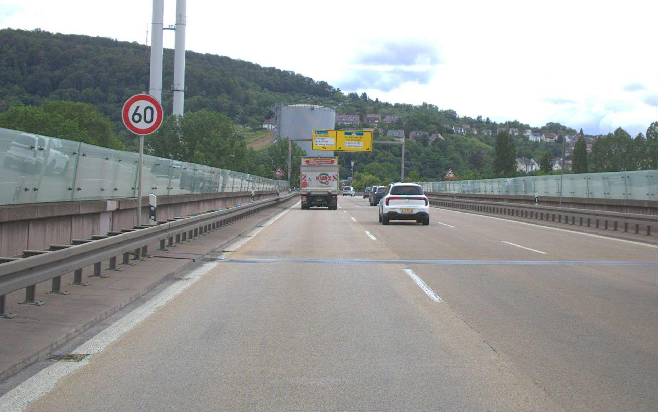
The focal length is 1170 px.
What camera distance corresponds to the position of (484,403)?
844 cm

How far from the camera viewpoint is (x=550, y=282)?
752 inches

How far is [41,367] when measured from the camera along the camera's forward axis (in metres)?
9.94

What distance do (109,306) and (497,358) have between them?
530cm

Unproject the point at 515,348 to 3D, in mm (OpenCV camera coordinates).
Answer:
(1815, 1401, 11280)

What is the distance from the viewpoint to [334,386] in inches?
359

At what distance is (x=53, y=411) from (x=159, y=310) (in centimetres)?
630

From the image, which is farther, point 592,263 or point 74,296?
point 592,263

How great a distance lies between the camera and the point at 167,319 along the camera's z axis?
13370mm

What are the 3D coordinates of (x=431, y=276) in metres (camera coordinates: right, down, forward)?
(1.78, 1.25, 19.93)

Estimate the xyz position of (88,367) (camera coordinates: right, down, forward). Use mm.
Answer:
(-2014, 1390, 9908)

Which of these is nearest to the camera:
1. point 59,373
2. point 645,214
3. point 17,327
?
point 59,373

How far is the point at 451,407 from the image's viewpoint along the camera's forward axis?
326 inches

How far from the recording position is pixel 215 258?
2437 centimetres

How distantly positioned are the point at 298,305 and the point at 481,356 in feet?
15.4

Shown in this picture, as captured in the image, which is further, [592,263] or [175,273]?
[592,263]

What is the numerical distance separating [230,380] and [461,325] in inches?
171

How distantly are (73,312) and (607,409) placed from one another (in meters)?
6.87

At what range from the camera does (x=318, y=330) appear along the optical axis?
1257cm

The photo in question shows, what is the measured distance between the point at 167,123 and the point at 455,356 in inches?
468

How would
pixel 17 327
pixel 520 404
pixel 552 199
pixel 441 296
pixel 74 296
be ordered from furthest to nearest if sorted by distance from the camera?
pixel 552 199 > pixel 441 296 > pixel 74 296 > pixel 17 327 > pixel 520 404

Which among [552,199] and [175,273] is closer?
[175,273]

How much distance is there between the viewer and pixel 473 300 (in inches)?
625
